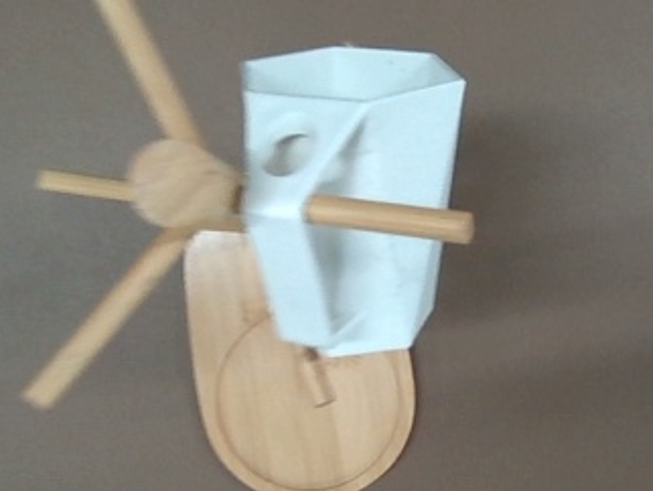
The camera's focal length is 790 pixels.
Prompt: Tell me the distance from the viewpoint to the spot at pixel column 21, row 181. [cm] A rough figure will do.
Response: 53

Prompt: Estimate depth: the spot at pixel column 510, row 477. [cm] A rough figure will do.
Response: 51

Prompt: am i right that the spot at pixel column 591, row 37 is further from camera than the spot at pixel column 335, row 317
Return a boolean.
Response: true

